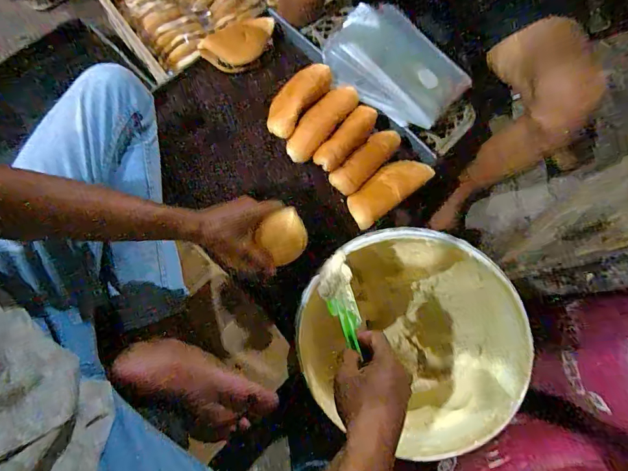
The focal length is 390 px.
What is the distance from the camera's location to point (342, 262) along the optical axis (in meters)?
0.499

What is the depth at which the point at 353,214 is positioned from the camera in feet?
2.151

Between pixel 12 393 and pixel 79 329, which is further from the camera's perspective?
pixel 79 329

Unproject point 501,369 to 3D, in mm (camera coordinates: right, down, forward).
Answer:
(263, 189, 570)

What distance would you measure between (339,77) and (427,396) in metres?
0.555

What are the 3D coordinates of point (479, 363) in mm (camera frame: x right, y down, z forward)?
(244, 190, 597)

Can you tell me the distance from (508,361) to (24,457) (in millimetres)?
568

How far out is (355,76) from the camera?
2.317 ft

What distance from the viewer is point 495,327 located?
579 mm

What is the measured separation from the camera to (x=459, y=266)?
0.600 meters

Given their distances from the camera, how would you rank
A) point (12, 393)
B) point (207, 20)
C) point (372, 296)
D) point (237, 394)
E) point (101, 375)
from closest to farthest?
point (12, 393) → point (101, 375) → point (237, 394) → point (372, 296) → point (207, 20)

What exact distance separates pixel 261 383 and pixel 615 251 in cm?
49.5

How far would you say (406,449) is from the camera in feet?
1.818

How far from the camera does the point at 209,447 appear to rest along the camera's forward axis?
1.795 feet

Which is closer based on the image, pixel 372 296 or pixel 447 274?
pixel 447 274

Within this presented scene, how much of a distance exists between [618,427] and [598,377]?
0.066m

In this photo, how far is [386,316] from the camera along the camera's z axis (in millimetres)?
658

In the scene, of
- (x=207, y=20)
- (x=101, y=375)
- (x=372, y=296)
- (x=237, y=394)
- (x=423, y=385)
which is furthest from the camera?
(x=207, y=20)

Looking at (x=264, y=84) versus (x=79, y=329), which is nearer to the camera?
(x=79, y=329)

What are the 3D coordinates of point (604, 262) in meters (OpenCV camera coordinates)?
(0.376, 0.035, 0.538)

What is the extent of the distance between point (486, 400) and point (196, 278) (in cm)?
46.3

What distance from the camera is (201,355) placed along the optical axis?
555mm

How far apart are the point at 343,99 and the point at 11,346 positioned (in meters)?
0.575
